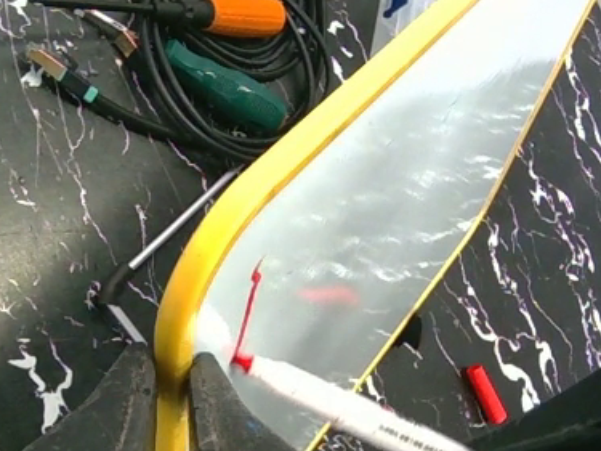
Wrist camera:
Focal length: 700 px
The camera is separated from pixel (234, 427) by 0.093 metres.
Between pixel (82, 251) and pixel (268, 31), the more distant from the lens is pixel (268, 31).
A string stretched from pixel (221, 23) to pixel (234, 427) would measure 0.372 metres.
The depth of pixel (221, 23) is 0.430 metres.
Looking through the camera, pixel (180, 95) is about 0.403 metres away.
